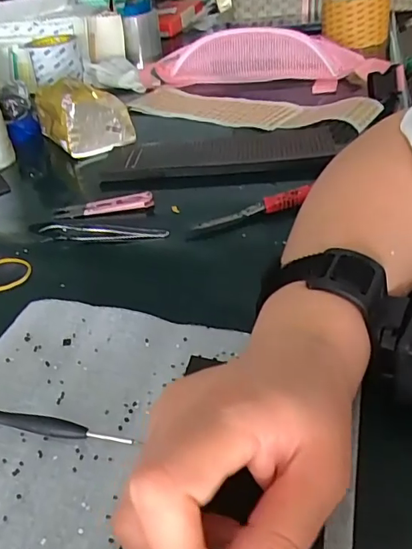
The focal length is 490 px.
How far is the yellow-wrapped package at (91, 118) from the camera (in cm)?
65.1
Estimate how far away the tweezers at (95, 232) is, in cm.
43.7
